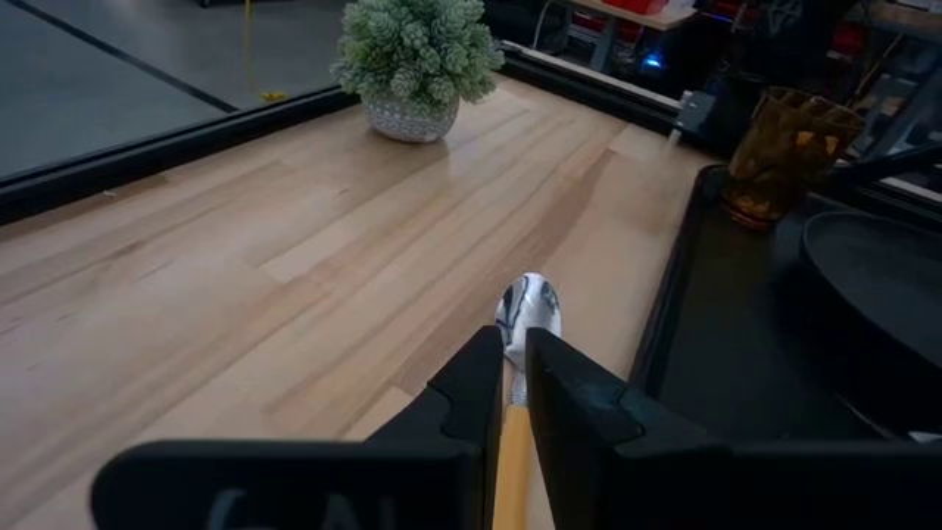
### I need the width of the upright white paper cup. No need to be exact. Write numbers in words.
Not in view

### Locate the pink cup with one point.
Pink cup not visible

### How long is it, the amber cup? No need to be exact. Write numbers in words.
Thirteen centimetres

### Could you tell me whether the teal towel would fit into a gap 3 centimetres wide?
Teal towel not found

